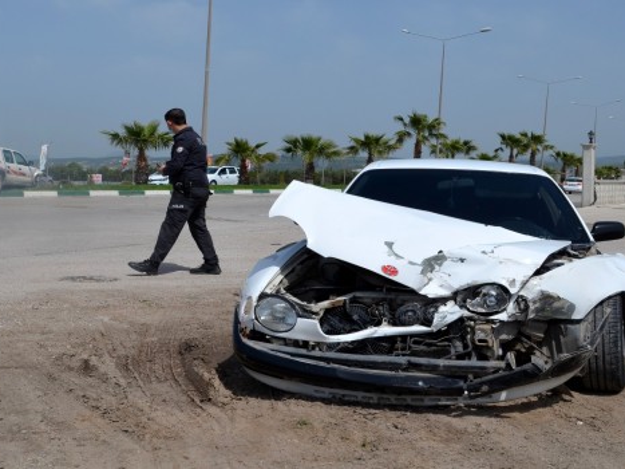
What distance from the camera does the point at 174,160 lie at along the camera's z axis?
9.33 m

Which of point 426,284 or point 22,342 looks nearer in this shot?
point 426,284

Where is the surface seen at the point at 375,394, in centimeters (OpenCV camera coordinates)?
(30, 75, 439)

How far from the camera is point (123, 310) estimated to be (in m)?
7.33

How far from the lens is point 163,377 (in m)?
5.32

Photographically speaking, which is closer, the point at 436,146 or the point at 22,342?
the point at 22,342

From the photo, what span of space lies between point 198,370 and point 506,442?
1.99m

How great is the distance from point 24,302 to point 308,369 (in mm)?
3928

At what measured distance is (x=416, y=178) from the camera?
647cm

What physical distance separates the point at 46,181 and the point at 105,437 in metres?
29.4

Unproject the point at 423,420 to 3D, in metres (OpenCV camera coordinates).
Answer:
(0.54, 0.90, 4.52)

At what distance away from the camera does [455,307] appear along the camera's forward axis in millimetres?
4523

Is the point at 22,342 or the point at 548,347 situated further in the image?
the point at 22,342

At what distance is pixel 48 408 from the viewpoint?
4647 mm

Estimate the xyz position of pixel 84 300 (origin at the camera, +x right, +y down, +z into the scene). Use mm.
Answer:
(-1905, 555, 7707)

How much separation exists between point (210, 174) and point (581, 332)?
4699cm

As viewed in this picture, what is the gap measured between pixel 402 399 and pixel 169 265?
21.7 feet

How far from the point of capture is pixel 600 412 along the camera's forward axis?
4.84 m

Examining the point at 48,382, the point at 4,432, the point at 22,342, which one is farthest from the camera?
the point at 22,342

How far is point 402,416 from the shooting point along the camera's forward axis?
180 inches

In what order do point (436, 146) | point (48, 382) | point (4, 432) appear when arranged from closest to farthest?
point (4, 432), point (48, 382), point (436, 146)

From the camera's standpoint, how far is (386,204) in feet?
18.6

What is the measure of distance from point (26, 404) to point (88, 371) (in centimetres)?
69
